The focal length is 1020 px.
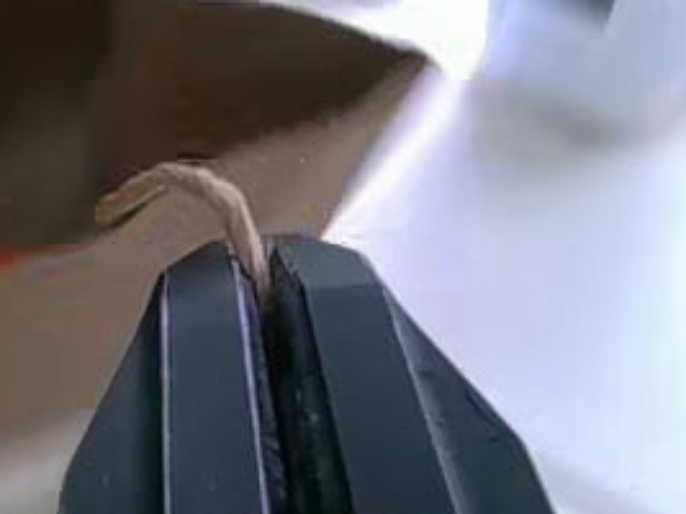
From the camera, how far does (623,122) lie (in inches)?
16.85

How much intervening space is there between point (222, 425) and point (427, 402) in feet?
0.046

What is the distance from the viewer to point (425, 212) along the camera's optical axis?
373mm

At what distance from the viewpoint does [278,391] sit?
7.5 cm

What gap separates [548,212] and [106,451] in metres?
0.331

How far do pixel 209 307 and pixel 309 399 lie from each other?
1.3 centimetres

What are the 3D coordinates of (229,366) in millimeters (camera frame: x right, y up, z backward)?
(-8, -8, -73)

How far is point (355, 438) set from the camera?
0.221ft

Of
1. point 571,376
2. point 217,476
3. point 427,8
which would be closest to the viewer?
point 217,476

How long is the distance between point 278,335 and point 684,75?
37.9 centimetres

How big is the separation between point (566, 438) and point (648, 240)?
4.23 inches

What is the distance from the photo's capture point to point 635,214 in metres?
0.392

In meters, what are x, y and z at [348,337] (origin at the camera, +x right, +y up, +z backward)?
(0.000, -0.006, -0.076)

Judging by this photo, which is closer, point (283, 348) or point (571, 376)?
point (283, 348)

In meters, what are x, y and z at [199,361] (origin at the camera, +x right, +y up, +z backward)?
(-0.010, -0.008, -0.073)

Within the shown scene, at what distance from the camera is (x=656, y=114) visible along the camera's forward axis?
432mm

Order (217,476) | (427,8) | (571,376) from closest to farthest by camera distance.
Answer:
(217,476)
(571,376)
(427,8)

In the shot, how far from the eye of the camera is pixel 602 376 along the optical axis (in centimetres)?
32.4

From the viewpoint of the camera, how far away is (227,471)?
0.214ft

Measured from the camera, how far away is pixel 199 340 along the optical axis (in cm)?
7.5

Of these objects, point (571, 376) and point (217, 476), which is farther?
point (571, 376)
